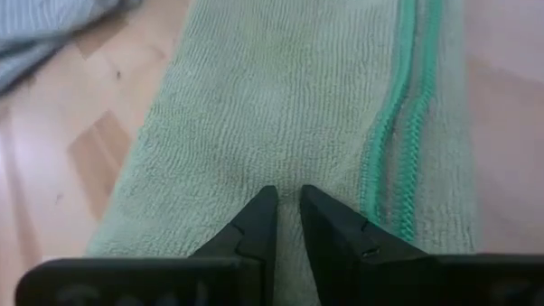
- What's the range from the camera to the green towel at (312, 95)?
- 135 mm
- Sideways move to line up with the green towel, please.
- 14 mm right
- In the image seen by the wrist camera, must the arm shift upward or downward to aim at the green towel?
- up
